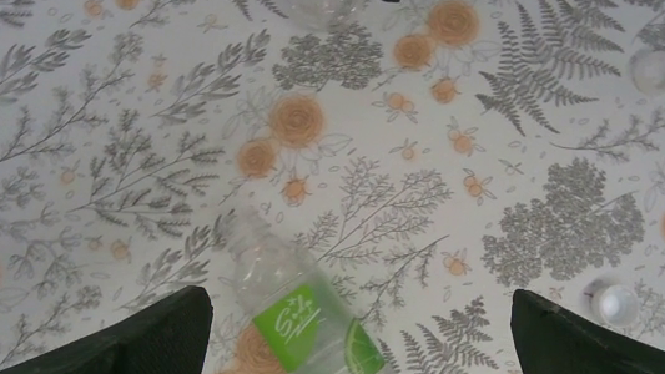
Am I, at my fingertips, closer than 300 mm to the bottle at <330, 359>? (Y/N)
Y.
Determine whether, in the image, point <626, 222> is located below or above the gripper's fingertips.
Above.
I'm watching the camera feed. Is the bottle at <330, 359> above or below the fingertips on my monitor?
Below.
